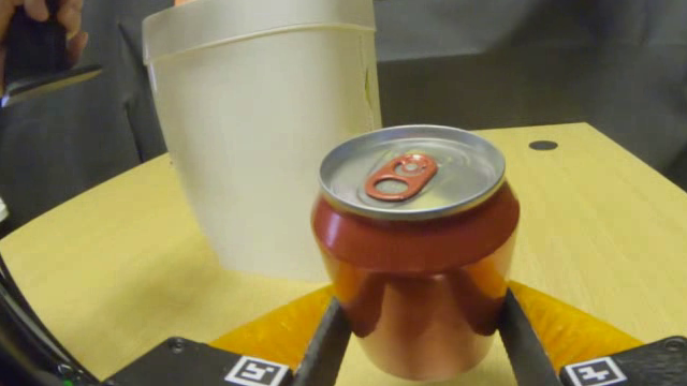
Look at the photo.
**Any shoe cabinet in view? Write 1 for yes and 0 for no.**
0

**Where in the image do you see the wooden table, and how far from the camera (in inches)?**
(651, 242), 9.5 inches

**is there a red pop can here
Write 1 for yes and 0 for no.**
1

